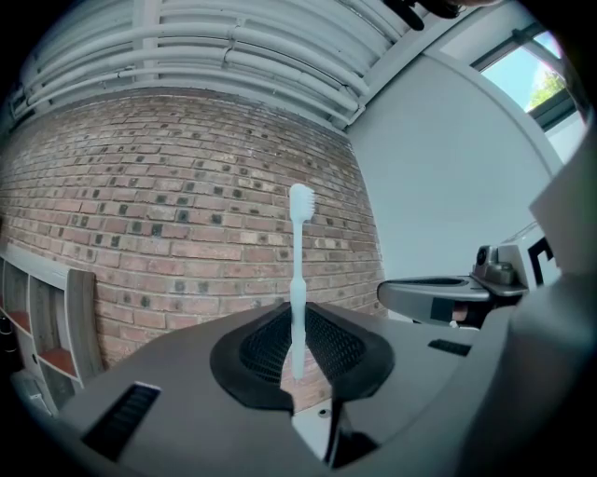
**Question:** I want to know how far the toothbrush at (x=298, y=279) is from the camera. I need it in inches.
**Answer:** 4

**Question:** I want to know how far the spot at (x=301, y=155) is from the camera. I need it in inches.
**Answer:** 30

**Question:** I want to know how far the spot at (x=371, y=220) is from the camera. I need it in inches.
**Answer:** 36

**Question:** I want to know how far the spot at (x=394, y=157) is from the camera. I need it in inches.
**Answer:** 32

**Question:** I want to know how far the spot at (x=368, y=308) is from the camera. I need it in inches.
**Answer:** 27

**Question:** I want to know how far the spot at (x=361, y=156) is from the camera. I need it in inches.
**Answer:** 42

